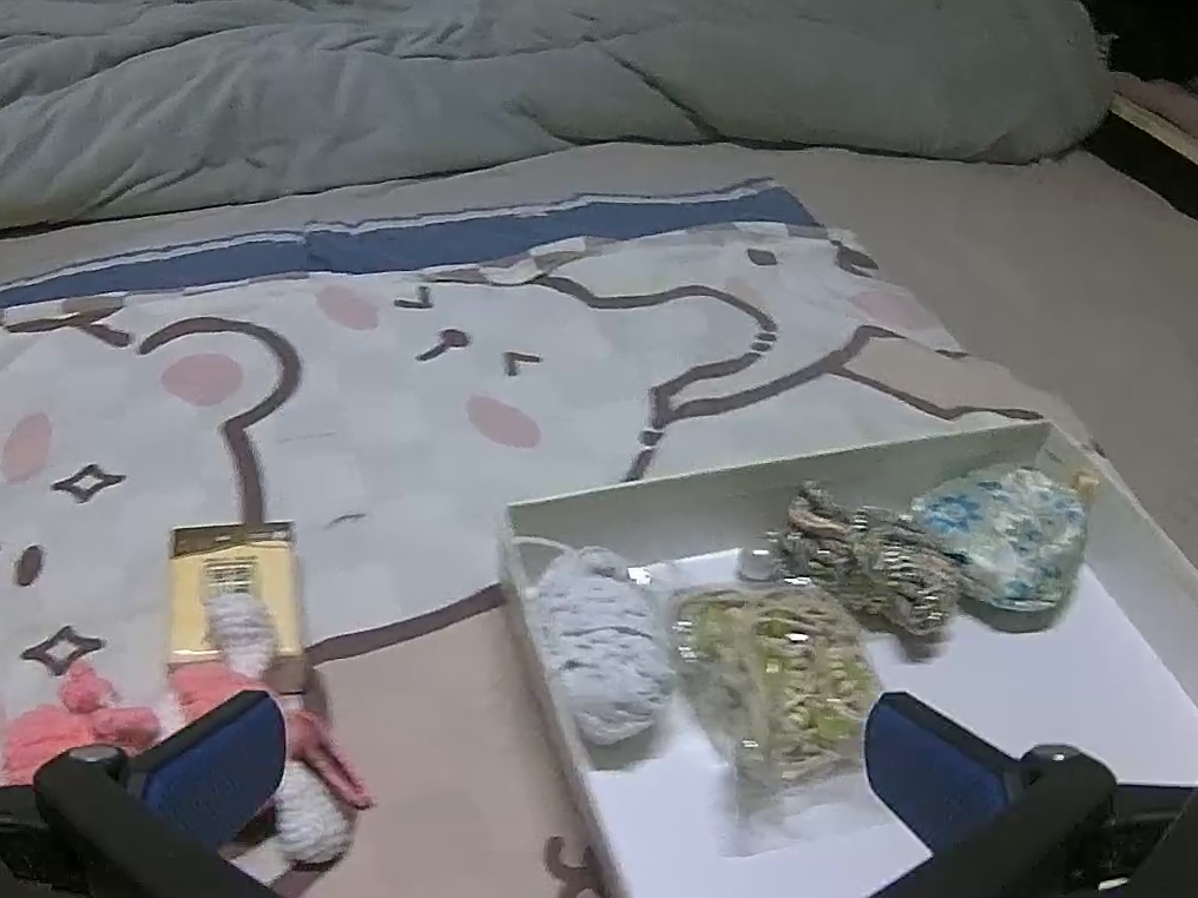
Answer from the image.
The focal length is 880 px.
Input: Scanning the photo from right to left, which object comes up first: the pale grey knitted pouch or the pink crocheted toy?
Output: the pale grey knitted pouch
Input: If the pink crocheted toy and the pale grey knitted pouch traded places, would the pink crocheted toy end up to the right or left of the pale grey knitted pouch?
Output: right
